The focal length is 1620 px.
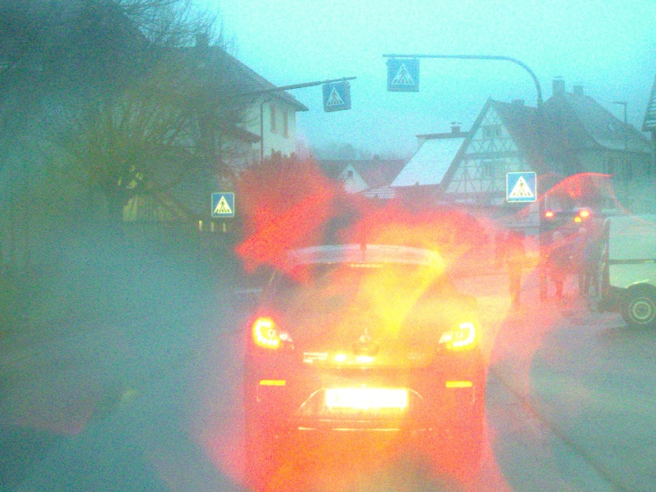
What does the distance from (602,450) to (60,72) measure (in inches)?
689

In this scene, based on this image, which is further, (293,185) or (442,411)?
(293,185)

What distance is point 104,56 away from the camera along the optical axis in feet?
91.6

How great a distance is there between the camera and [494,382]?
10147mm

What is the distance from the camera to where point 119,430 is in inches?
501

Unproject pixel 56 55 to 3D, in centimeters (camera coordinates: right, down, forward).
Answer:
(-432, -300, 2577)

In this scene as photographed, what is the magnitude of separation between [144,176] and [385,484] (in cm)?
3361

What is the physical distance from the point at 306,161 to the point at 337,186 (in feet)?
4.94

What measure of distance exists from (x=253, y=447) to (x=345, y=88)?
3914cm

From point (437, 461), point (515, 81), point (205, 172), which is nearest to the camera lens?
point (437, 461)

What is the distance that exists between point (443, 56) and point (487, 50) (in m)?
1.12

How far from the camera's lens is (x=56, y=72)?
85.9ft

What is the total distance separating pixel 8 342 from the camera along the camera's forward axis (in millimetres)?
22117

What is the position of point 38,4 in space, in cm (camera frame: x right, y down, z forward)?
(-419, -348, 2344)

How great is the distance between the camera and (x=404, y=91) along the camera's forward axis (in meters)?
41.3

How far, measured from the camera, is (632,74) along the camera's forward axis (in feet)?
133

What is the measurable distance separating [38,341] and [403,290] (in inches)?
535

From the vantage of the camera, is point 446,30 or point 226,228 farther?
point 226,228

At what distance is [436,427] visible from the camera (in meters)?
10.0

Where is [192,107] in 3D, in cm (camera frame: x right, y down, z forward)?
(-422, -429, 5057)

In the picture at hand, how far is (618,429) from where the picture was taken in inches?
511

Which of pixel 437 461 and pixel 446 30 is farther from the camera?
pixel 446 30

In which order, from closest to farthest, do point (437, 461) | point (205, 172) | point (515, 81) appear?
point (437, 461)
point (515, 81)
point (205, 172)
